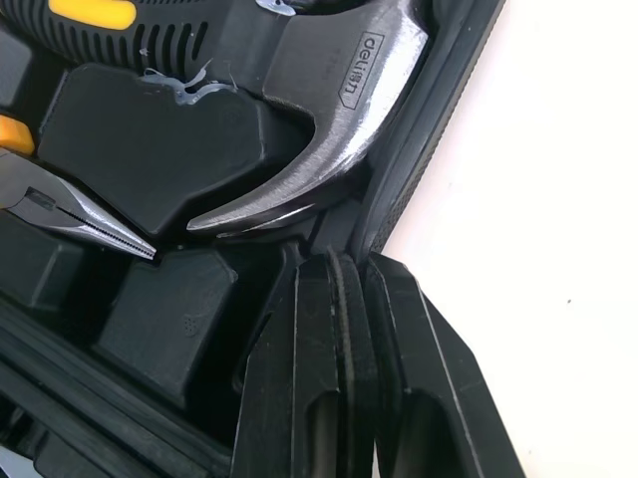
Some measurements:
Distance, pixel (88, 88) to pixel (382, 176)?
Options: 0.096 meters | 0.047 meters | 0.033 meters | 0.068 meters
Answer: 0.096 meters
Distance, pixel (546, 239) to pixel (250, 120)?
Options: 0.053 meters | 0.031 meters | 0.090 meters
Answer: 0.090 meters
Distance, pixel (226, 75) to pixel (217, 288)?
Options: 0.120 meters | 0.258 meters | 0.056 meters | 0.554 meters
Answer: 0.056 meters
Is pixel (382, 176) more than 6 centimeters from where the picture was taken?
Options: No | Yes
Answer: Yes
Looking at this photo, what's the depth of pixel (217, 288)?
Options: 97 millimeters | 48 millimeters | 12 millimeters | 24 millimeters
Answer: 97 millimeters
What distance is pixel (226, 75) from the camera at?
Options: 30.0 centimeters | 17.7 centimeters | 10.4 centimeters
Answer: 10.4 centimeters
